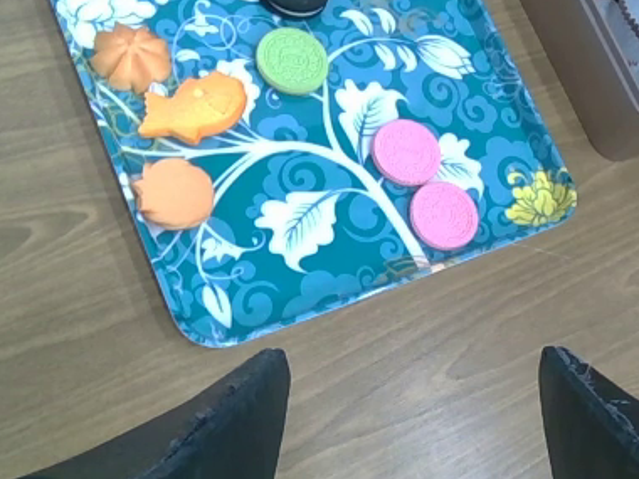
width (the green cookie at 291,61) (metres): 0.045
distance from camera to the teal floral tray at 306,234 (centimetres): 37.8
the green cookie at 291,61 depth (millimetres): 400
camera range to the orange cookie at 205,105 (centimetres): 36.6
